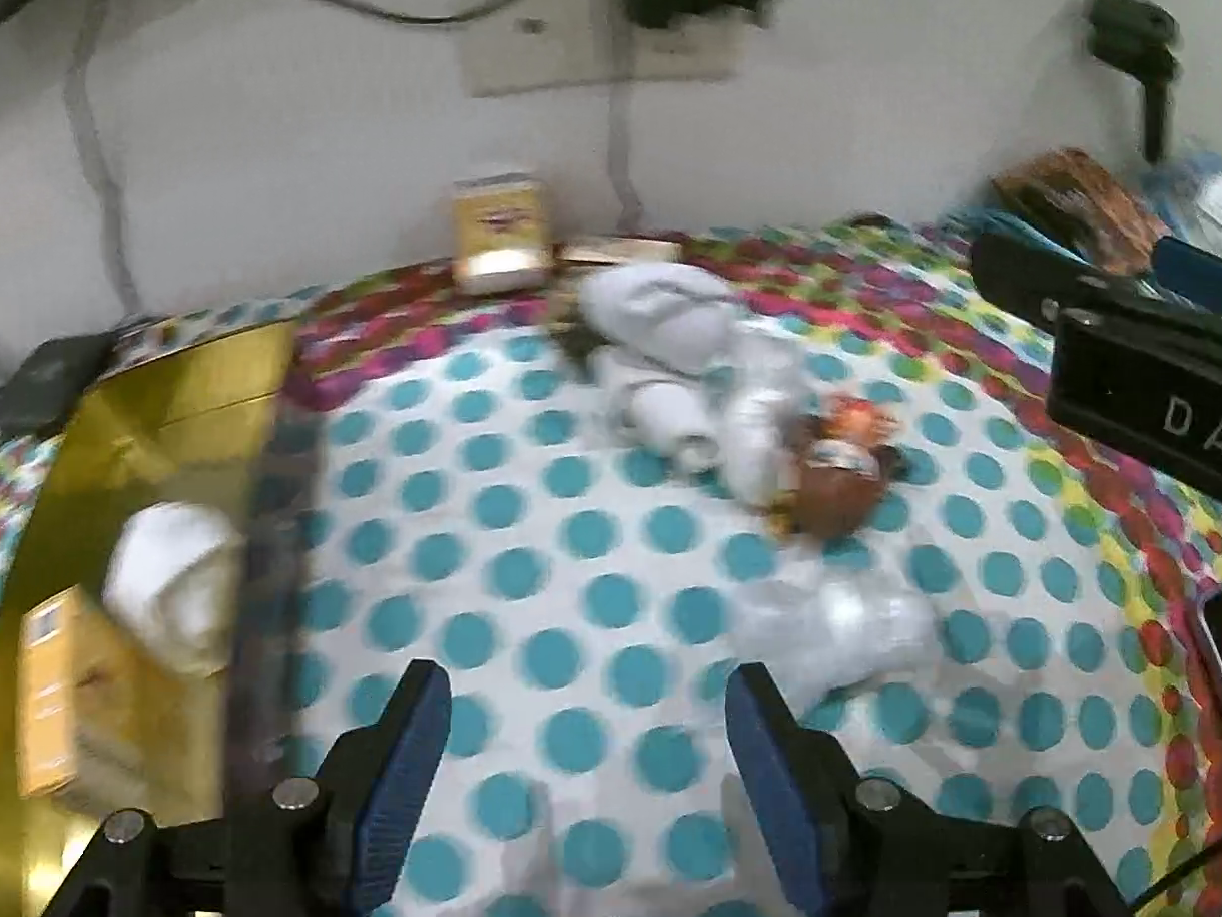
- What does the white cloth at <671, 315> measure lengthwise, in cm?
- 6.5 cm
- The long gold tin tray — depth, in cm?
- 31.2 cm
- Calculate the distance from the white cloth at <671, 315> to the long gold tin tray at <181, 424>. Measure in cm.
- 29.1 cm
